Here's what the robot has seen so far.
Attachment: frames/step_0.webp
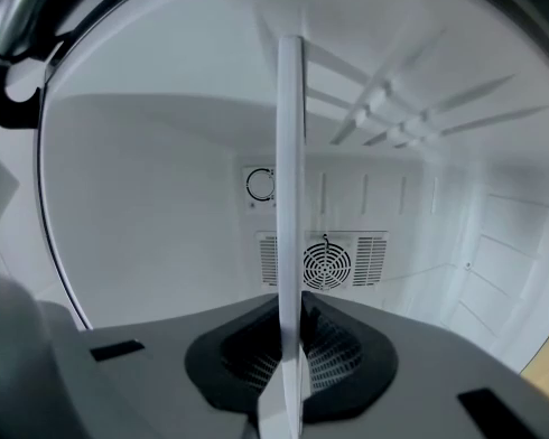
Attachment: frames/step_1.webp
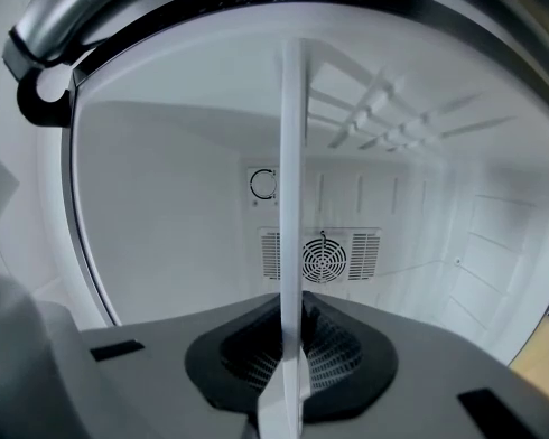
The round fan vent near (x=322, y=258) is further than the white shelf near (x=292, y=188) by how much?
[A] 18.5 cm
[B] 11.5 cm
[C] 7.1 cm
A
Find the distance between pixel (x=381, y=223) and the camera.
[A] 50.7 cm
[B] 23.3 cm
B
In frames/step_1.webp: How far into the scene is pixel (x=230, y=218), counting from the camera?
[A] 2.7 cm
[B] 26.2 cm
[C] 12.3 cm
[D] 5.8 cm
B
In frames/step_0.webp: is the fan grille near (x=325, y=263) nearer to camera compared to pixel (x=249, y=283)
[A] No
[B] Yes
B
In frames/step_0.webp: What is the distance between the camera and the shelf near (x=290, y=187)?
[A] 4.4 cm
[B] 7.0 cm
B
